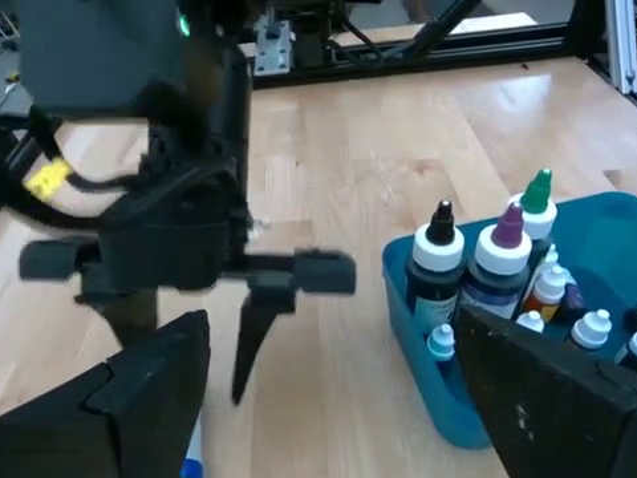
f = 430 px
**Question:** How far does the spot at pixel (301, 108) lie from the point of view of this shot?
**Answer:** 22.2 inches.

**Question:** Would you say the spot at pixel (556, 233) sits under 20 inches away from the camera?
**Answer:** Yes.

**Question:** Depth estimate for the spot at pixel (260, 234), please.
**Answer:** 15.7 inches.

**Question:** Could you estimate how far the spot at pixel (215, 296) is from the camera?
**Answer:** 13.6 inches.

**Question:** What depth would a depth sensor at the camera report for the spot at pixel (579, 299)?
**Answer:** 12.0 inches.

